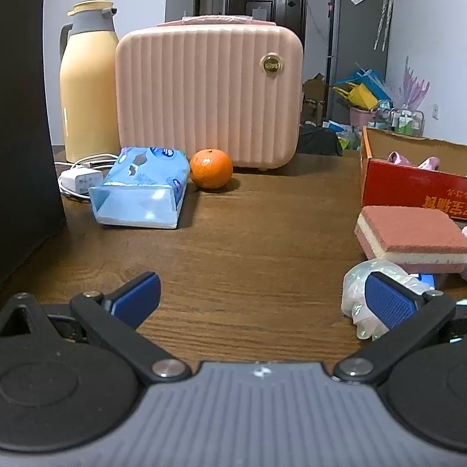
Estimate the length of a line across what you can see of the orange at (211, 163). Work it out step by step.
Actual size ≈ 5.7 cm
Opposite edges: (211, 149), (211, 189)
Size in the image = 189 - 149 = 40 px
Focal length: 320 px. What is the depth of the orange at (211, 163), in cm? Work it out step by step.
Distance = focal length * actual size / size in the image = 320 * 5.7 / 40 = 45.6 cm
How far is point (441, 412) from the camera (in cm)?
4.1
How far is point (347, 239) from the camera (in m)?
0.353
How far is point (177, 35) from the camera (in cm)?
42.7
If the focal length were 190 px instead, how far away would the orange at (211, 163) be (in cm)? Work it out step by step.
Distance = focal length * actual size / size in the image = 190 * 5.7 / 40 = 27.1 cm
